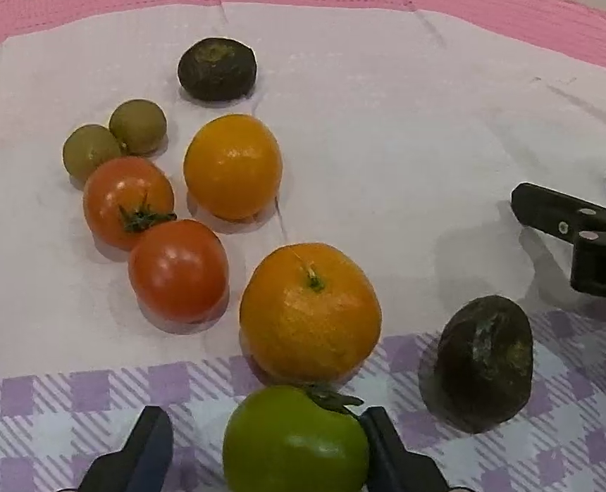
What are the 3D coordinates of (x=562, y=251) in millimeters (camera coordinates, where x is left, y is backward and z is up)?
(-122, -178, 1)

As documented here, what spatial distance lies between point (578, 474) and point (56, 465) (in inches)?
7.12

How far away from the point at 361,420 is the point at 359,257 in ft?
0.230

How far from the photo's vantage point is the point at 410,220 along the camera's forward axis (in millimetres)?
172

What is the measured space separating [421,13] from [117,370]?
1.040 ft

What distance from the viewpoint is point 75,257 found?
0.143 m

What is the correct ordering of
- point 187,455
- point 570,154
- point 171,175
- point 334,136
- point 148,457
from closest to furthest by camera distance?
1. point 148,457
2. point 187,455
3. point 171,175
4. point 334,136
5. point 570,154

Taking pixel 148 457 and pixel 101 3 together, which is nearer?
pixel 148 457

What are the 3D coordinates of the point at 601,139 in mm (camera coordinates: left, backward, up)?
(-207, -245, 82)

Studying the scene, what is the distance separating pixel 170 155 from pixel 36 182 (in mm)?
60

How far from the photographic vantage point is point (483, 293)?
0.519 feet

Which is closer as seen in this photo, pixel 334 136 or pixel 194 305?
pixel 194 305

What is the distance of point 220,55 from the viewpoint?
18.9cm

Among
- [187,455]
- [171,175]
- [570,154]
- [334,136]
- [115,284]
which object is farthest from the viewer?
[570,154]

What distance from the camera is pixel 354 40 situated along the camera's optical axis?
25.0cm

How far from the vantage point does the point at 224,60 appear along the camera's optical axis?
0.617ft

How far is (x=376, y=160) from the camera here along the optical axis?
0.189m

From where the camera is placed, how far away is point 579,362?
147 mm

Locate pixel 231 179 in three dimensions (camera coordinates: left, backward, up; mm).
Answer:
(23, -142, 22)

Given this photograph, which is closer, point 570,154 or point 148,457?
point 148,457

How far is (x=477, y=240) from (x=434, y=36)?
17.9cm

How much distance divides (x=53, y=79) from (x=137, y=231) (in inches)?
5.67

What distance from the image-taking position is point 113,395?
11.8 cm
